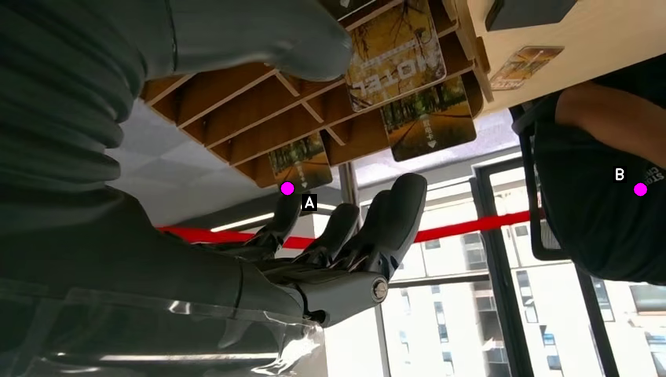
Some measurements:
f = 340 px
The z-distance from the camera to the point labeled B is 50.0 cm.
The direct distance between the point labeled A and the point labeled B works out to 54.8 cm.
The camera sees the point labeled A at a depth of 26.6 cm.
